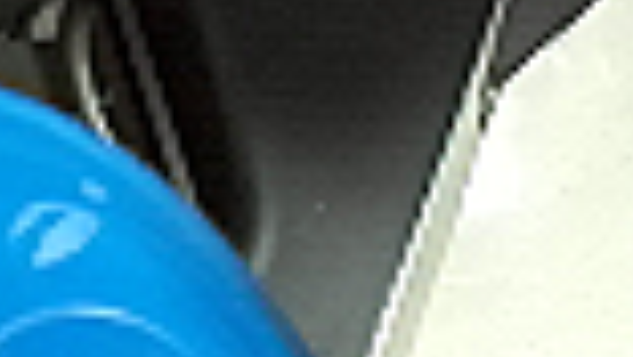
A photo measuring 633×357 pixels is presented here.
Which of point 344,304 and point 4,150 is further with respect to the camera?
point 344,304

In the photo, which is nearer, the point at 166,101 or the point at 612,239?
the point at 166,101

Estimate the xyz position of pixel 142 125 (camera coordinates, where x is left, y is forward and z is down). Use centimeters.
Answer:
(9.3, 38.5, -2.8)

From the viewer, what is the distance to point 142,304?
0.144 metres

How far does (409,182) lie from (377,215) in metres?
0.024

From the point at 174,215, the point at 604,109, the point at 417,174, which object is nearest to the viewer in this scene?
the point at 174,215

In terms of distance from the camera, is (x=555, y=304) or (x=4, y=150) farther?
(x=555, y=304)

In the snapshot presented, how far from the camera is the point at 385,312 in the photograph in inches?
15.92

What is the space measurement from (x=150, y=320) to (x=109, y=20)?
27.3 cm

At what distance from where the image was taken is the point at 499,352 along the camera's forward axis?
722 mm

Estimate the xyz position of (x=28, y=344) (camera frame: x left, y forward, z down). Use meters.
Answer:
(0.066, 0.159, 0.038)

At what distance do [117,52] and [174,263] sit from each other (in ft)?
0.935

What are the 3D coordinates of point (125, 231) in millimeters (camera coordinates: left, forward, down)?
(35, 130, 9)

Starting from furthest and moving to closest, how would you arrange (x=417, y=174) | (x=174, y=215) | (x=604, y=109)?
1. (x=604, y=109)
2. (x=417, y=174)
3. (x=174, y=215)

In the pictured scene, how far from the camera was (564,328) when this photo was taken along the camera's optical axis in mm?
708

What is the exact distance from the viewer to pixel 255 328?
0.339 ft

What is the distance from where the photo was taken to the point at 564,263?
69.8cm

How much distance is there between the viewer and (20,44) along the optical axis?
0.332 m

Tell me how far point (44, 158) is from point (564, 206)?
0.627 m

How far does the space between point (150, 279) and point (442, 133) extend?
0.278 meters

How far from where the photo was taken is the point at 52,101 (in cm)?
33.2

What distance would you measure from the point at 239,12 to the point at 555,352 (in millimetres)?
478

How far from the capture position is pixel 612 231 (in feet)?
2.253
